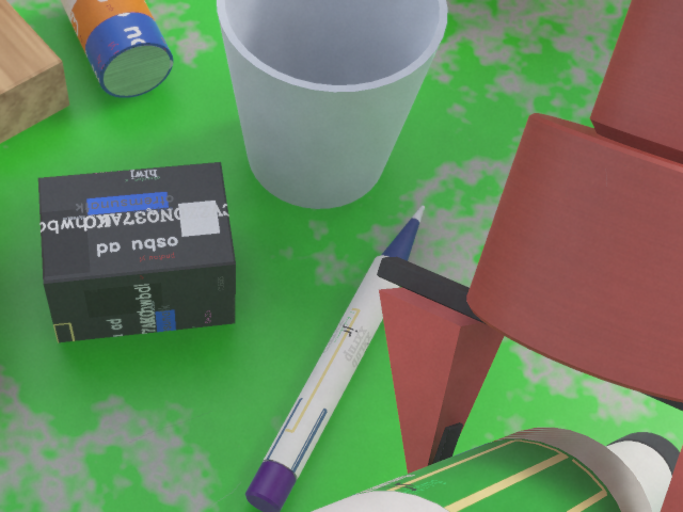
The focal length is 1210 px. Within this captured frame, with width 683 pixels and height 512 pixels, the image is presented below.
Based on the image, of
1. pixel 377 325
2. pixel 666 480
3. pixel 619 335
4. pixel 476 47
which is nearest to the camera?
pixel 619 335

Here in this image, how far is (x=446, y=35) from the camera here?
1.834 ft

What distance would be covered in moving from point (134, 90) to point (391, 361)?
0.774 ft

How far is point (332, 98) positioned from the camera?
0.42 meters

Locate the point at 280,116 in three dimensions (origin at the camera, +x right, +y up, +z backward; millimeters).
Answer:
(-22, 51, -442)

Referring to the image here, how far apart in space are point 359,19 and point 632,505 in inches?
9.64

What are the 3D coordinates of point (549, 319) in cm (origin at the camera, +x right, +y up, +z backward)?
(4.9, -1.5, -28.5)

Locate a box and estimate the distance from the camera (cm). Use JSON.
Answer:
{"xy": [137, 251], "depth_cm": 43.0}

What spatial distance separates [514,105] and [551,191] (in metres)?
0.26

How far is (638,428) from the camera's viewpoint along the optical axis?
46.0 cm

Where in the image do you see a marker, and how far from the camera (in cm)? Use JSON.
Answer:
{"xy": [326, 383], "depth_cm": 44.4}

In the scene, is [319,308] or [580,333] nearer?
[580,333]

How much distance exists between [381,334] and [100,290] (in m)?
0.11

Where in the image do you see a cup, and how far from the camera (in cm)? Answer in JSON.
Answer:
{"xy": [326, 123], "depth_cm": 43.8}

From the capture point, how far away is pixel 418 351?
0.33 metres

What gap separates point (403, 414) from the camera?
33.5 centimetres

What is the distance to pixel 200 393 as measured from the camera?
17.82 inches

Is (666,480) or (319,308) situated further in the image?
(319,308)

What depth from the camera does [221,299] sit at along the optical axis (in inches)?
17.74

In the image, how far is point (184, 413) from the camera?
0.45 metres
